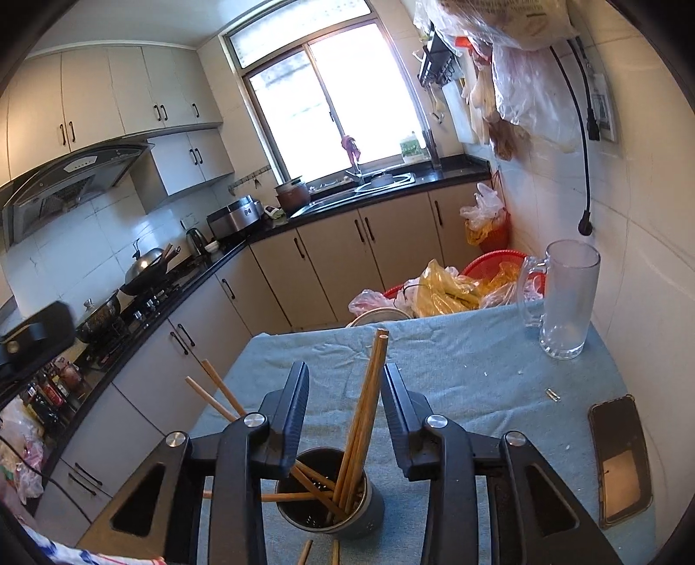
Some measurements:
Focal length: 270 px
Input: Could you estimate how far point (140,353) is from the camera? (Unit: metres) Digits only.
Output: 0.815
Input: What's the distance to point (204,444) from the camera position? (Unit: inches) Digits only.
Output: 2.7
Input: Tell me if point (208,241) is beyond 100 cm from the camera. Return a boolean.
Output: true
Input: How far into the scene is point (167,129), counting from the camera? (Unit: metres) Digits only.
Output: 1.132
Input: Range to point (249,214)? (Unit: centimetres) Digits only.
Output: 155.2
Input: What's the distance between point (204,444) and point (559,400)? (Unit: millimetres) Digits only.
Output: 370
